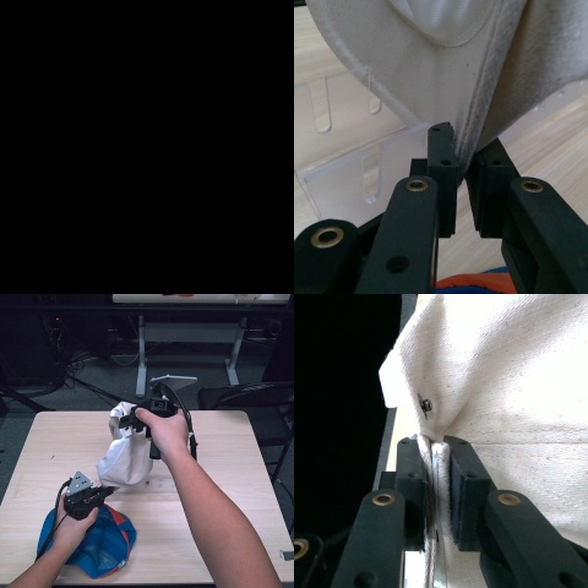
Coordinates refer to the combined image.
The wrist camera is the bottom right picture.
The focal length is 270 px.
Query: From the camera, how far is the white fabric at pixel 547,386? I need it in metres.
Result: I'd say 0.172 m.
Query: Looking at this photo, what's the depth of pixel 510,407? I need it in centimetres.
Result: 17.3 cm or so.
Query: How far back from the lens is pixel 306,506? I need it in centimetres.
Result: Its depth is about 106.1 cm.
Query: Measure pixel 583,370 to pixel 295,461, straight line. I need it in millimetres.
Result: 1087 mm or so.
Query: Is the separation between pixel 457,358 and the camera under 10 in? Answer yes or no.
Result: Yes
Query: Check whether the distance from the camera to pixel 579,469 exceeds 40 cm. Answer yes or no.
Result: No
